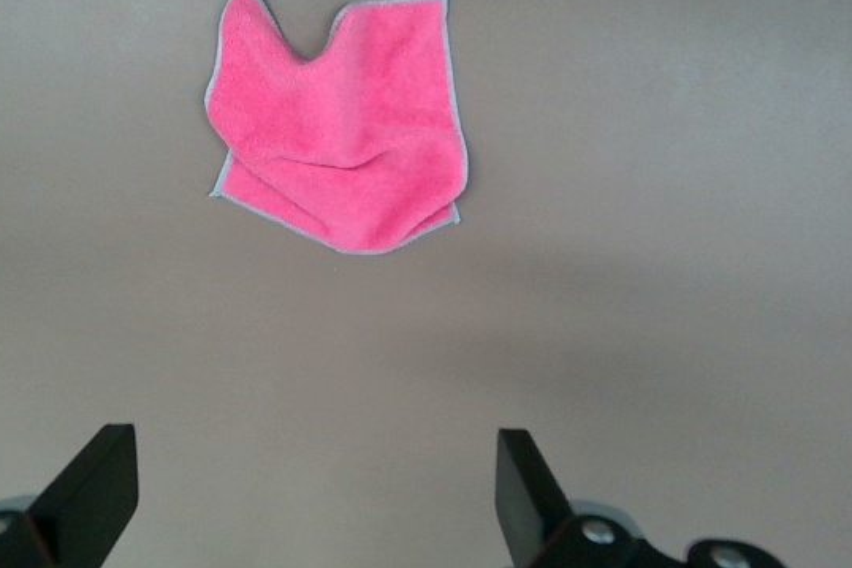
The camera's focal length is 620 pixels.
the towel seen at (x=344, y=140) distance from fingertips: 372 mm
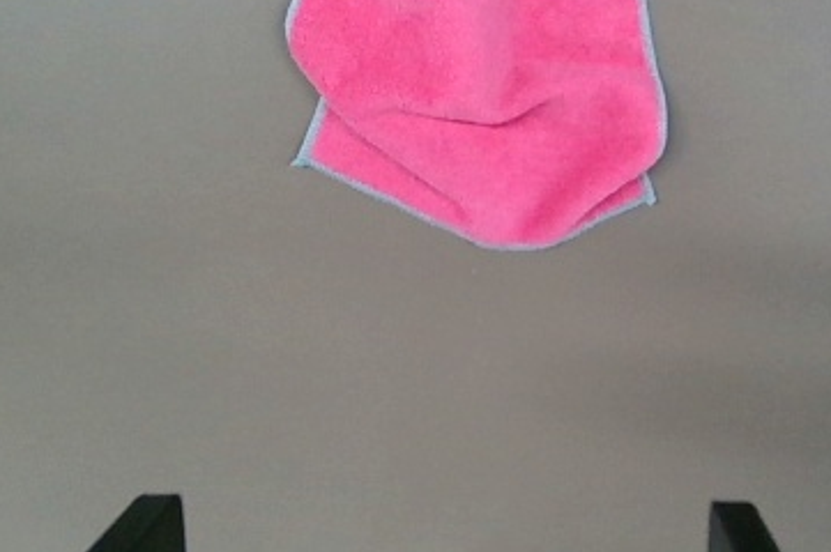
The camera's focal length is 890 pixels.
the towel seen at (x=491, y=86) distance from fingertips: 374 mm
